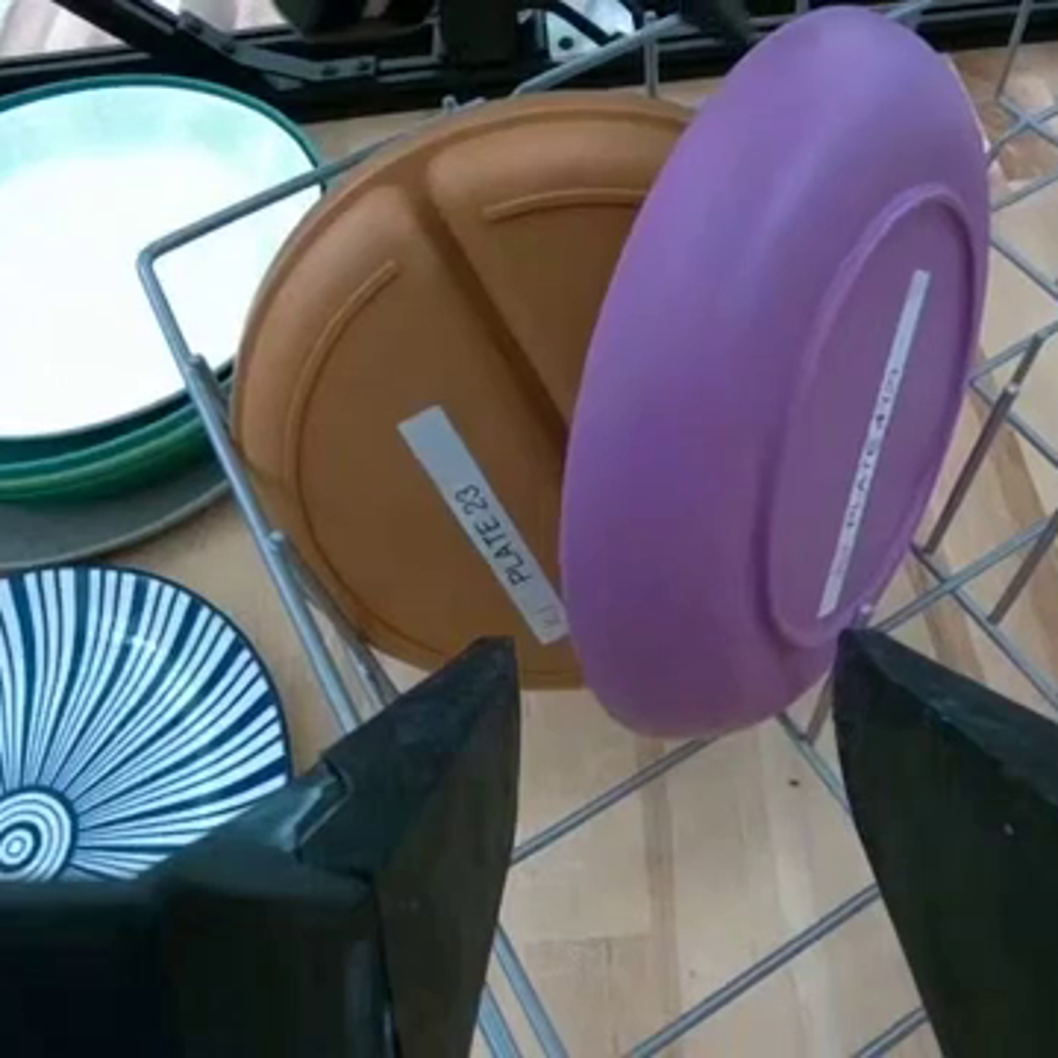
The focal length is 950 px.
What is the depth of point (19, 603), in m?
0.385
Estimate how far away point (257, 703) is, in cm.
35.2
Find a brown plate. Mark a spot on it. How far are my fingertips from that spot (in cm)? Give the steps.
Where the fingertips would meet: pixel (675, 688), depth ≈ 10.9 cm
Brown plate: pixel (409, 504), depth ≈ 25.0 cm
Forward = object depth - fingertip depth = 25.0 - 10.9 = 14.1 cm
Right of the fingertips ≈ -5.6 cm
Down from the fingertips ≈ -2.4 cm
Distance = √(forward² + right² + down²) = √(14.1² + (-5.6)² + (-2.4)²) = 15.4 cm
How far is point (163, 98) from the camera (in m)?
0.495
